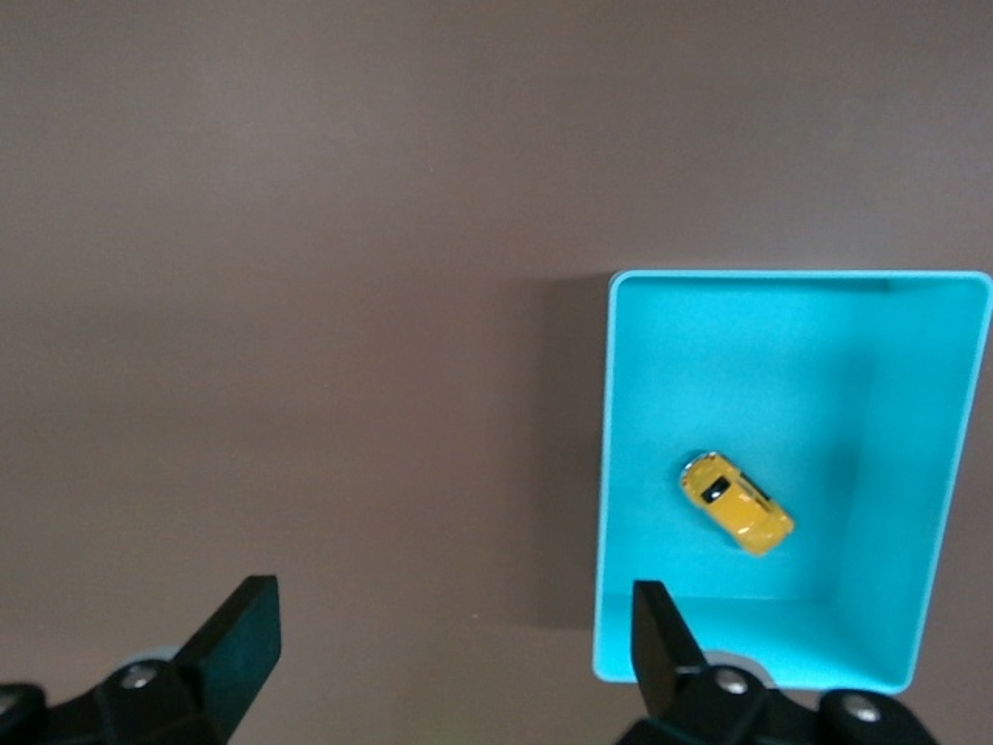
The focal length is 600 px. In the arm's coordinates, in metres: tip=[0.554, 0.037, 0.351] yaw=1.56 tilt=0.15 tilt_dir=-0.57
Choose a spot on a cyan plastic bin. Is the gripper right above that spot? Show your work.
Cyan plastic bin: at (829, 381)
Where the gripper would land: (516, 345)
Error right in the image ~ 0.259 m
Error up in the image ~ -0.028 m
Image right, in the arm's axes = (cos(yaw), sin(yaw)) = (cos(1.56), sin(1.56)) = (0.011, 1.000)
Image up, in the arm's axes = (-sin(yaw), cos(yaw)) = (-1.000, 0.011)
Move = error right * image right + error up * image up = 0.259 * (0.011, 1.000) + (-0.028) * (-1.000, 0.011) = (0.031, 0.259) m
Target = tip + move = (0.554, 0.037) + (0.031, 0.259) = (0.585, 0.296) m
Distance to move = sqrt(0.031**2 + 0.259**2) = 0.261 m
Lined up (within 0.02 m)? 0.261 >= 0.02, so no
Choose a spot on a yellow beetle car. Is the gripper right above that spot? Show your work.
Yellow beetle car: at (716, 485)
Where the gripper would land: (516, 345)
Error right in the image ~ 0.165 m
Error up in the image ~ -0.109 m
Image right, in the arm's axes = (cos(yaw), sin(yaw)) = (cos(1.56), sin(1.56)) = (0.011, 1.000)
Image up, in the arm's axes = (-sin(yaw), cos(yaw)) = (-1.000, 0.011)
Move = error right * image right + error up * image up = 0.165 * (0.011, 1.000) + (-0.109) * (-1.000, 0.011) = (0.111, 0.164) m
Target = tip + move = (0.554, 0.037) + (0.111, 0.164) = (0.665, 0.201) m
Distance to move = sqrt(0.111**2 + 0.164**2) = 0.198 m
Lined up (within 0.02 m)? 0.198 >= 0.02, so no
